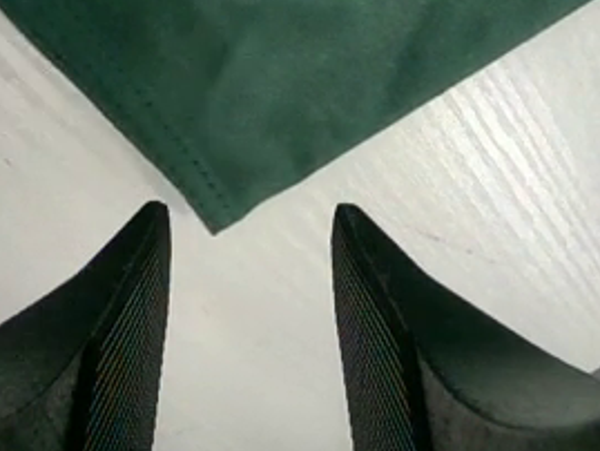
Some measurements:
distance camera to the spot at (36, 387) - 3.0 inches
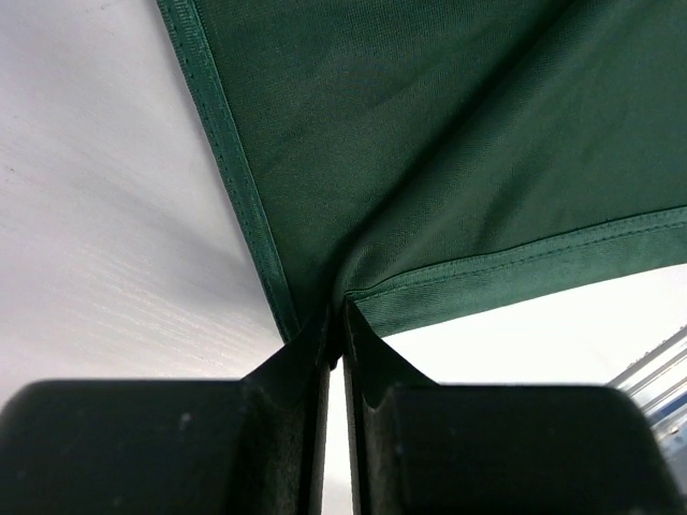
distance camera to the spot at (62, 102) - 3.9 inches
